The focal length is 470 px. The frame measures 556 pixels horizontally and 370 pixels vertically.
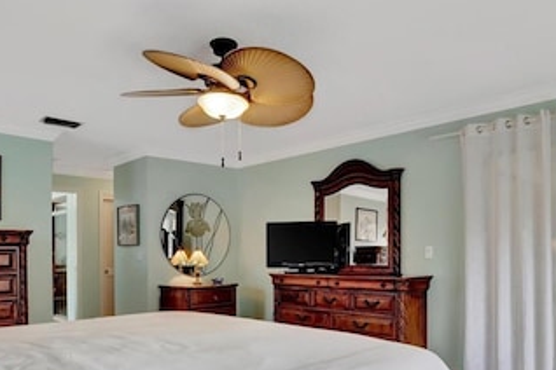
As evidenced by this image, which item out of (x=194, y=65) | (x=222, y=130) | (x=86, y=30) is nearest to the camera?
(x=194, y=65)

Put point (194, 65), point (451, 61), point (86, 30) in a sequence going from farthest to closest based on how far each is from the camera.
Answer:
point (451, 61) → point (86, 30) → point (194, 65)

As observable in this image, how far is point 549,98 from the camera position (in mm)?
3693

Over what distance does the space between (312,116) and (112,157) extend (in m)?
2.86

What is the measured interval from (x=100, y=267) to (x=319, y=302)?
370 cm

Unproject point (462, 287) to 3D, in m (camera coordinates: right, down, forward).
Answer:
(1.59, 0.90, 4.02)

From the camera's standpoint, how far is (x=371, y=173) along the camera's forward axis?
471cm

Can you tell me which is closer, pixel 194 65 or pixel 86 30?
pixel 194 65

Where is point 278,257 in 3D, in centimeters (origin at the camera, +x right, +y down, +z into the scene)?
(1, 80, 500)

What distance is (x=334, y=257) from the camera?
4.69m

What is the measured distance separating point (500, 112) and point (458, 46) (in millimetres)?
1219

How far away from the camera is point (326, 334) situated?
6.90ft

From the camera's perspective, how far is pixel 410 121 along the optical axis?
446cm

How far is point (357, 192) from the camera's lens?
4.84m

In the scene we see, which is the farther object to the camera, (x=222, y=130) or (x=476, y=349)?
(x=222, y=130)

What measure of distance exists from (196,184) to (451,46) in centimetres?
361

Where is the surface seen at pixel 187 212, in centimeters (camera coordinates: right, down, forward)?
(-109, 36, 568)

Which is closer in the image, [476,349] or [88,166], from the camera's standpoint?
[476,349]

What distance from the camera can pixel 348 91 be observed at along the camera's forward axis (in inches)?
146

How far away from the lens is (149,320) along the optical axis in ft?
8.29

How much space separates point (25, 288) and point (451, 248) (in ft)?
12.1

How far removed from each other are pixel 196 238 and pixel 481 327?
3.33 meters

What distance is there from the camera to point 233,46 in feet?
8.93
